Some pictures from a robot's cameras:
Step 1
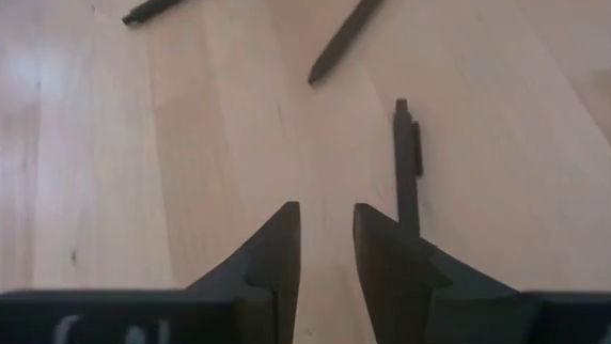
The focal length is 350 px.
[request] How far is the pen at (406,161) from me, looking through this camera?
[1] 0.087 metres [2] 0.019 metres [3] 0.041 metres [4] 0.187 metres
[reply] 4
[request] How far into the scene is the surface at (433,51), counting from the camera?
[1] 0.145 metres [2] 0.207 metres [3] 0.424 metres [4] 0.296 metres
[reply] 2
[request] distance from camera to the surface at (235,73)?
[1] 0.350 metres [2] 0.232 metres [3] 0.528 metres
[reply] 2
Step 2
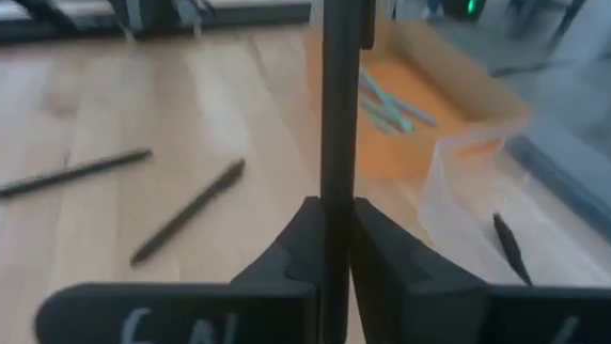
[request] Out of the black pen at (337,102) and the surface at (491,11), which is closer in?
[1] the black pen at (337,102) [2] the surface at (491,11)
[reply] 1
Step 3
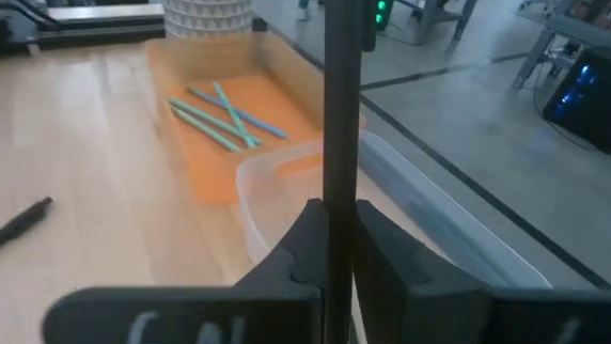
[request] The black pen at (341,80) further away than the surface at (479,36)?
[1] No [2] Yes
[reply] 1
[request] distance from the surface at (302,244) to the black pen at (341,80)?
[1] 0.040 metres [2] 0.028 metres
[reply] 1
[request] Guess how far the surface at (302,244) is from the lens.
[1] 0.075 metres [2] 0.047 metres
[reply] 1
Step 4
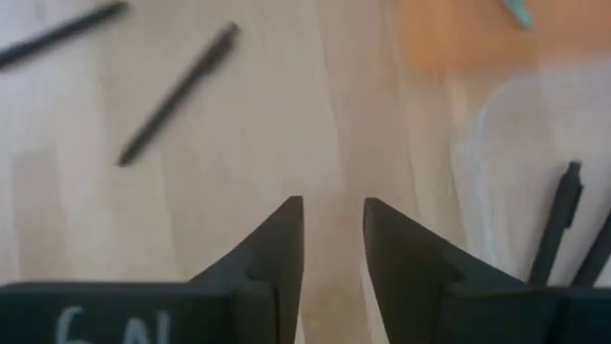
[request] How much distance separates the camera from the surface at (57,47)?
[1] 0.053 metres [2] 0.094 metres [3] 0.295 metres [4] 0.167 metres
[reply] 3
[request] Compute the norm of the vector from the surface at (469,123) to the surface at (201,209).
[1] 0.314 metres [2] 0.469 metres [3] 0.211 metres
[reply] 3
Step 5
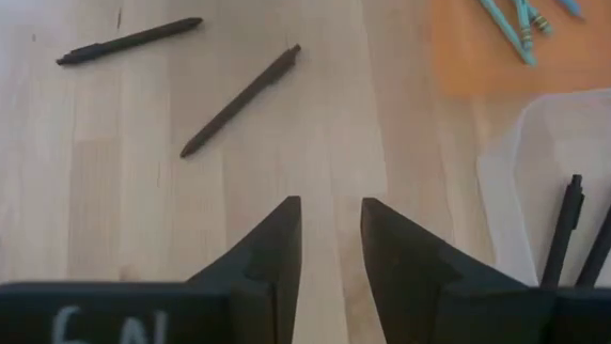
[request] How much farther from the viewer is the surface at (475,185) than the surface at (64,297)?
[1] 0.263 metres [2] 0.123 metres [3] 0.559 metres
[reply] 1
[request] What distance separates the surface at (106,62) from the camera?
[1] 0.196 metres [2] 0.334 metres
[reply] 2
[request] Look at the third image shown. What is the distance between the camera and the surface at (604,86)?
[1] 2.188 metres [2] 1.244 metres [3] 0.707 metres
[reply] 1
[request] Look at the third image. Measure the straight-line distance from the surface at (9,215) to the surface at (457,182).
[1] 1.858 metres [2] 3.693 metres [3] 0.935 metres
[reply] 1
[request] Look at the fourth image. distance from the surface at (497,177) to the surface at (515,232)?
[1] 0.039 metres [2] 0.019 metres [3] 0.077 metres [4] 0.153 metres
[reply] 1
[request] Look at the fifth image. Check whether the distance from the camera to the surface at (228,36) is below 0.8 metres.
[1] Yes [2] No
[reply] 1
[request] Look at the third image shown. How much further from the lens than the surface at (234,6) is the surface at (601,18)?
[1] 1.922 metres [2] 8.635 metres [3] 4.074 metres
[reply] 1
